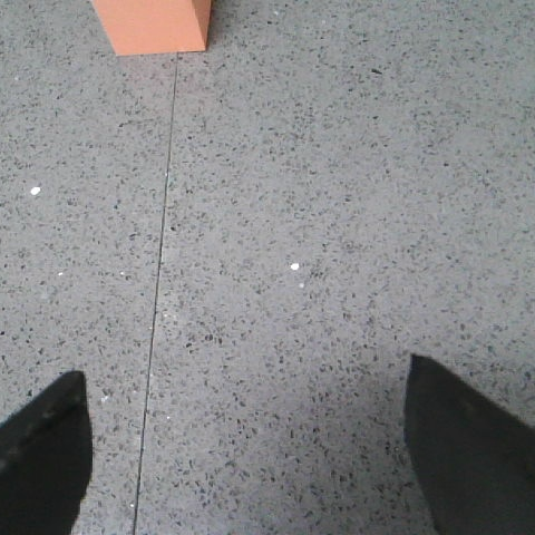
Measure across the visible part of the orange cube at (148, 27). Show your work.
True span ≈ 6.4 cm
Edges: (104, 27), (207, 27)
Span in pixels = 207 - 104 = 103 px
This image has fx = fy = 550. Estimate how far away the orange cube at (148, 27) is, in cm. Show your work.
Distance = focal length · true span / span in pixels = 550 · 6.4 / 103 = 34.2 cm
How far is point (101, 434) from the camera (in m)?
0.264
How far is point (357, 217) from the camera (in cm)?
29.2
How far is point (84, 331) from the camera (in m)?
0.287
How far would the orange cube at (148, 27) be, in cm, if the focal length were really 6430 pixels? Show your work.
Distance = focal length · true span / span in pixels = 6430 · 6.4 / 103 = 399.5 cm
